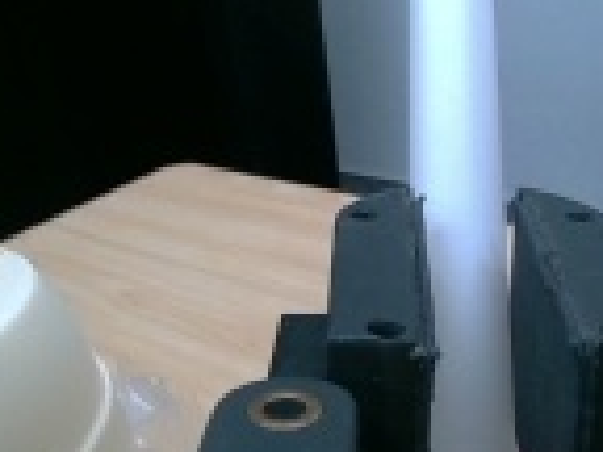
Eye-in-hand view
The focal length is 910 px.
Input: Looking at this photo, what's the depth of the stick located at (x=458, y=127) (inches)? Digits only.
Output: 5.0
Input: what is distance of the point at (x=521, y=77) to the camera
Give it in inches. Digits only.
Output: 67.6
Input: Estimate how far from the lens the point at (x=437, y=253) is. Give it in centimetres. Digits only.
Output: 11.8
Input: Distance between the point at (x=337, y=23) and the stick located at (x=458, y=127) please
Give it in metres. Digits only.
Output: 1.869
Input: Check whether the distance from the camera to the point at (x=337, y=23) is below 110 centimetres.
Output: No
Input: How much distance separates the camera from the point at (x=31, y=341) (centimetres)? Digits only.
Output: 21.0
